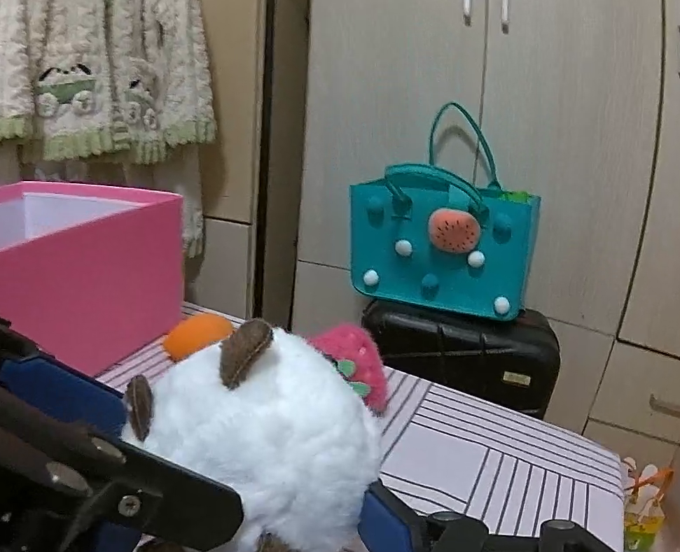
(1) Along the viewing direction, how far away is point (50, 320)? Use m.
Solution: 0.280 m
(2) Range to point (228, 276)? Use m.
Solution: 1.356 m
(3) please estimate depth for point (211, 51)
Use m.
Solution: 1.193 m
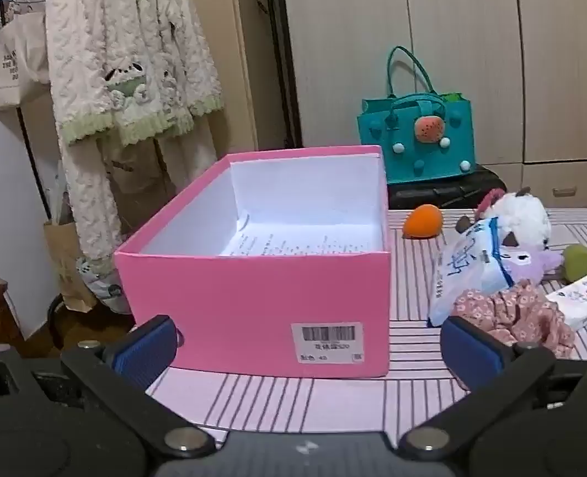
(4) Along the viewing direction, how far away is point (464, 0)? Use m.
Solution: 0.974 m
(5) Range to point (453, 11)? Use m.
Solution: 0.994 m
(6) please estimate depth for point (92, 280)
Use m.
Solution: 1.229 m
